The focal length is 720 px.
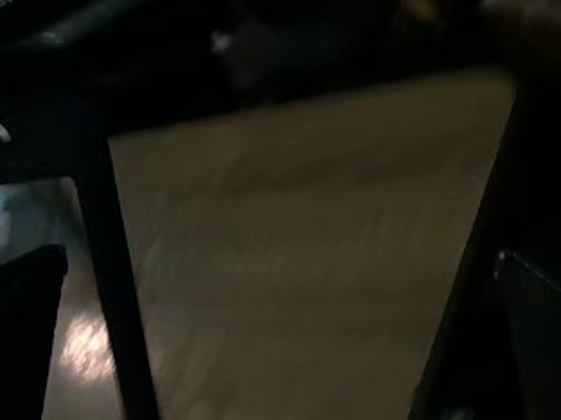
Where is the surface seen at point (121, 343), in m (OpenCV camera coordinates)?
(-0.030, 0.025, 0.135)

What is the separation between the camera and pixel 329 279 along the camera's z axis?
0.31 metres

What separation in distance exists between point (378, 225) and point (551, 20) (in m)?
0.89

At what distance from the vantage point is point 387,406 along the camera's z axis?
0.830 ft

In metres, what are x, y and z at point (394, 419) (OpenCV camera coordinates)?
(0.038, 0.070, 0.248)

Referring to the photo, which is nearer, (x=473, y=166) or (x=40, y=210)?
(x=40, y=210)

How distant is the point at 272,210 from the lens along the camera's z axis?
0.36m

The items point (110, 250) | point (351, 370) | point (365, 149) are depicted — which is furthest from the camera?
point (365, 149)

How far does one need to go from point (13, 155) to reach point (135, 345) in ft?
0.14

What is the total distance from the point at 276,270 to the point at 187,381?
0.06 m

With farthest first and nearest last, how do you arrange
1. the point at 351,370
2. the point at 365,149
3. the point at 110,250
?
the point at 365,149 > the point at 351,370 > the point at 110,250

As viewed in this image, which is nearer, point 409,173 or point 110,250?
point 110,250

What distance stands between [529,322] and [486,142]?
229 mm

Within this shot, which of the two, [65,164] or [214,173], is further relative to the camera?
[214,173]

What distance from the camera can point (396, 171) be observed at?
13.22 inches

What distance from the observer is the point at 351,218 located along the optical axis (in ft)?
1.08

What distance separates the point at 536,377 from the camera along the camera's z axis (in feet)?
0.32

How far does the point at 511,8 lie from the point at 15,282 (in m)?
1.18

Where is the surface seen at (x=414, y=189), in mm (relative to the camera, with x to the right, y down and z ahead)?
(58, -9, 322)

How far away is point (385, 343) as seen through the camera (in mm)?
272

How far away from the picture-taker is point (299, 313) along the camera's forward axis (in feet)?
1.00

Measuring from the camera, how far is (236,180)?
1.318ft

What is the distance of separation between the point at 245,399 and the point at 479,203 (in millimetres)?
122
